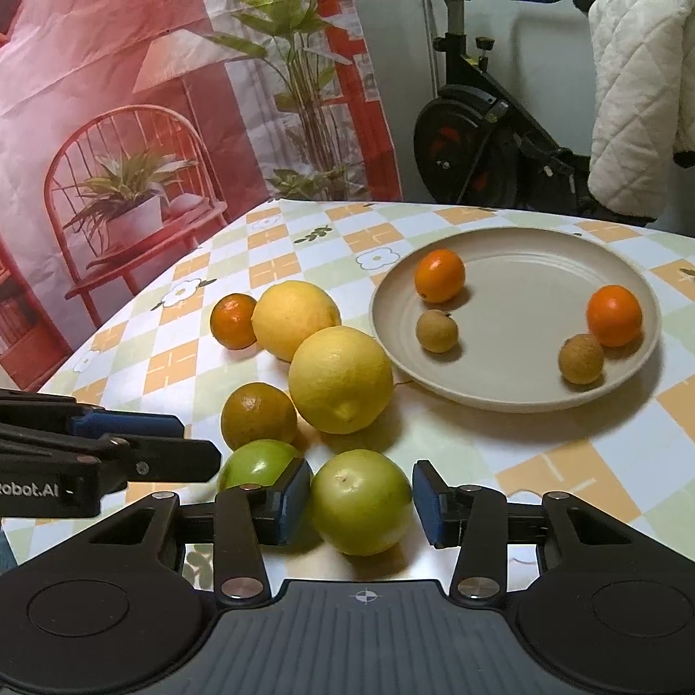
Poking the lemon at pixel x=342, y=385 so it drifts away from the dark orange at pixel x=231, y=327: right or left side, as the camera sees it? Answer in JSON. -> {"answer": "left"}
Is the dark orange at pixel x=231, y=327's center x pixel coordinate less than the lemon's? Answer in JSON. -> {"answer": "yes"}
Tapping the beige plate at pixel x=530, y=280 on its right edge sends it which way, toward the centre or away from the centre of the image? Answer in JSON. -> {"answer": "toward the centre"}
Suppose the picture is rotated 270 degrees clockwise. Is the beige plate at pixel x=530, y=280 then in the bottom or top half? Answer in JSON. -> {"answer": "top"}
